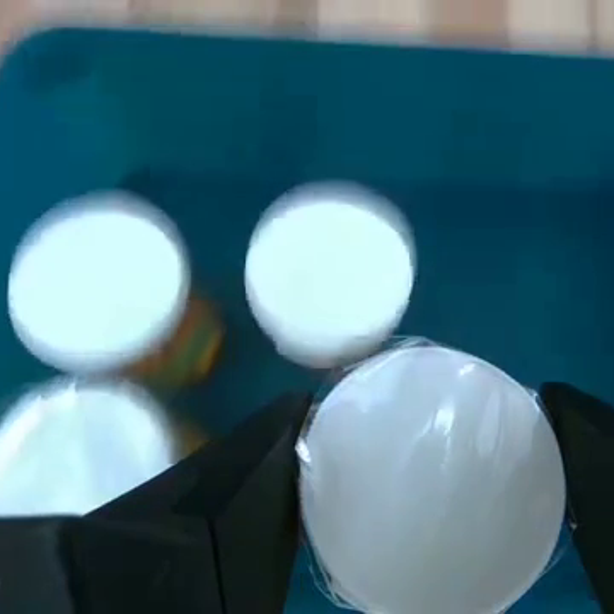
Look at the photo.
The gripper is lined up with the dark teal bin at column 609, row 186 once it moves 91 mm to the right and 26 mm up.
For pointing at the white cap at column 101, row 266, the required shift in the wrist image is up.
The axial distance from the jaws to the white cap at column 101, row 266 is 42 mm.
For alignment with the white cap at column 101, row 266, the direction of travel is left.
